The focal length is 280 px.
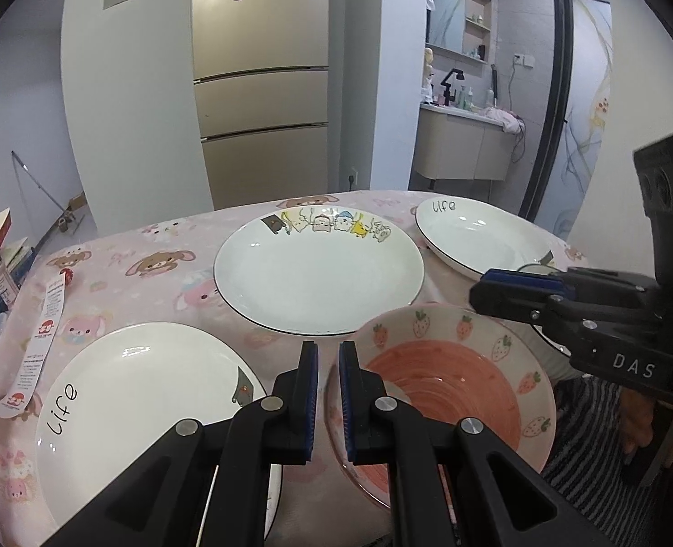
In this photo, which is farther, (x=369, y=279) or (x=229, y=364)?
(x=369, y=279)

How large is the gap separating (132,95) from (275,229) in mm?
1555

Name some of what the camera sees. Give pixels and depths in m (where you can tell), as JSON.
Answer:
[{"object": "pink bowl", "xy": [442, 393], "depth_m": 0.166}, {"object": "table", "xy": [156, 252], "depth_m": 0.314}, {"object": "long paper tag", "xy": [42, 334]}, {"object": "large white plate", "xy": [320, 275], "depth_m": 0.287}]

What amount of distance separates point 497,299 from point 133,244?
0.436 meters

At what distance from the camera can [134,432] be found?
0.142m

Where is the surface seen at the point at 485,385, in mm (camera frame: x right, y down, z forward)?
(97, 72, 151)

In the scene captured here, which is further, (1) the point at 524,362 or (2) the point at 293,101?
(2) the point at 293,101

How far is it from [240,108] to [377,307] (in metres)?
1.012

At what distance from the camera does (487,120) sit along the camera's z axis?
4.217ft

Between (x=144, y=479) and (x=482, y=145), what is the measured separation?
6.058ft

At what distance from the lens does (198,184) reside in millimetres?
1509

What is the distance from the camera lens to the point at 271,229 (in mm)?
327

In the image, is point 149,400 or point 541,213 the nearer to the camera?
point 149,400

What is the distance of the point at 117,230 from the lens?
4.725 ft

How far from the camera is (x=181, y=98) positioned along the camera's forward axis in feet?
3.737

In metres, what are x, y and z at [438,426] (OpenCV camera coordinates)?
(0.031, 0.046, 0.071)

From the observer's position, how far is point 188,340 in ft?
0.602

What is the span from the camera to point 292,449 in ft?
0.214
